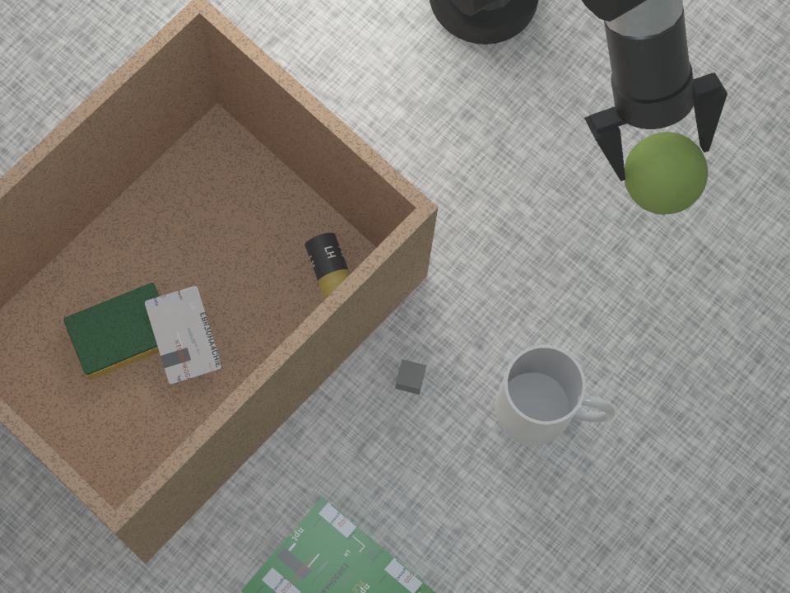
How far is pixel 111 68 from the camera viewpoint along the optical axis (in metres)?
1.77

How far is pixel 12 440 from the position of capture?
1.66 m

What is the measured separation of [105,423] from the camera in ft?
5.46

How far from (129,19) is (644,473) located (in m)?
0.71

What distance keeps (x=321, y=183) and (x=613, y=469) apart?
15.98 inches

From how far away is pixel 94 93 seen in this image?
1526 millimetres

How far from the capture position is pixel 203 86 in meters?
1.69

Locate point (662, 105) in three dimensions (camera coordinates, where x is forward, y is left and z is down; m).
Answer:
(1.482, -0.235, -0.168)

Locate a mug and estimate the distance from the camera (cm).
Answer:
(545,396), 168.3 cm

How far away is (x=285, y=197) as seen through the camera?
173.3 centimetres

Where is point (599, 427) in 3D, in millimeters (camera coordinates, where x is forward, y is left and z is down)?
(1680, -203, 130)

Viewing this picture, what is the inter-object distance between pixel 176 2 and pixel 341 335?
44.6 centimetres

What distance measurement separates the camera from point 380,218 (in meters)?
1.62

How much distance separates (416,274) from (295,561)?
30.2 centimetres

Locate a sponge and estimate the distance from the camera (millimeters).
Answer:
[113,332], 1660 millimeters

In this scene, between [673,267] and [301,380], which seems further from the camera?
[673,267]

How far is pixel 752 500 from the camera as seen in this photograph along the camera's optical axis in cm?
166.5

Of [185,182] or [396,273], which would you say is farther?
[185,182]

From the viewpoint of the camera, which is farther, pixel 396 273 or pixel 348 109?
pixel 348 109
